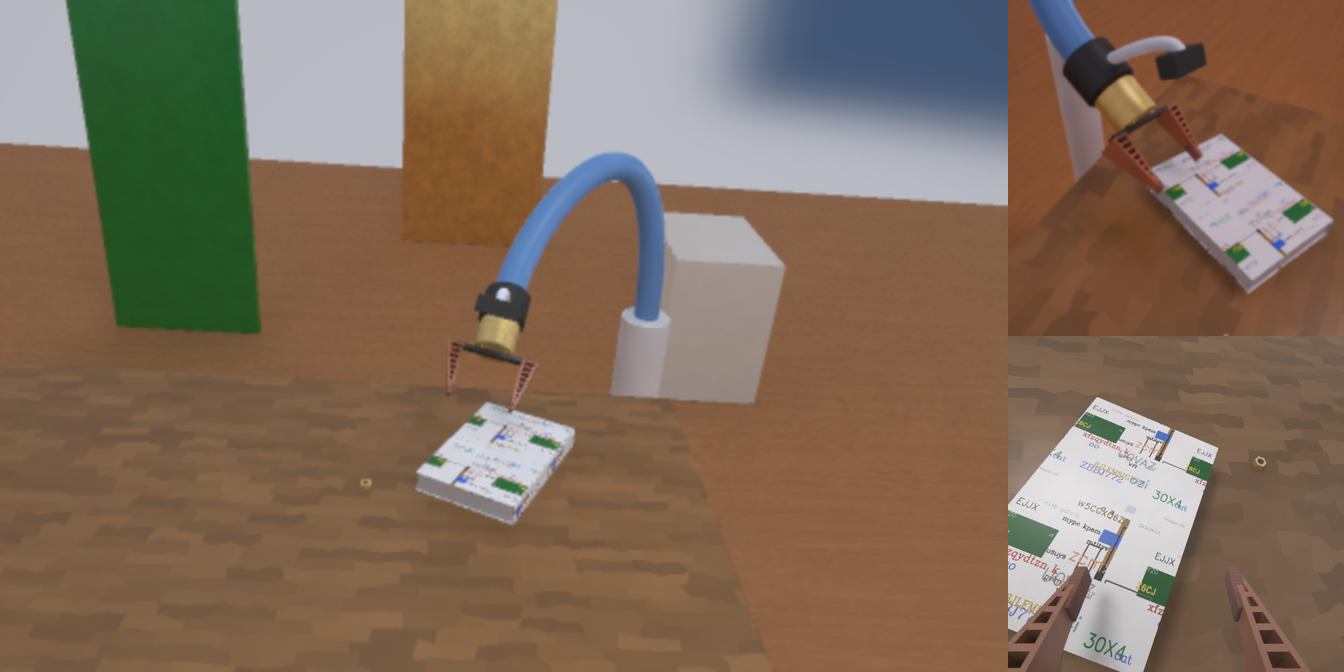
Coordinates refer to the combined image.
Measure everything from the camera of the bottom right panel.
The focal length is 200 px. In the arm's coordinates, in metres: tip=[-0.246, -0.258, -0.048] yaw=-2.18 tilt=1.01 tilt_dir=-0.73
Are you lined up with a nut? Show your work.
Nut: at (1260, 461)
Spot straight below the gripper: (1153, 577)
Offset right in the image ≈ 0.128 m
Offset up in the image ≈ 0.135 m
Image right, in the arm's axes = (cos(yaw), sin(yaw)) = (cos(-2.18), sin(-2.18)) = (-0.572, -0.820)
Image up, in the arm's axes = (-sin(yaw), cos(yaw)) = (0.820, -0.572)
Move = offset right · image right + offset up · image up = 0.128 · (-0.572, -0.820) + 0.135 · (0.820, -0.572) = (0.037, -0.182) m
New position = tip + move = (-0.246, -0.258) + (0.037, -0.182) = (-0.209, -0.440) m
Length of the move = √(0.037² + (-0.182)²) = 0.186 m
Lined up (within 0.02 m)? 0.186 ≥ 0.02, so no
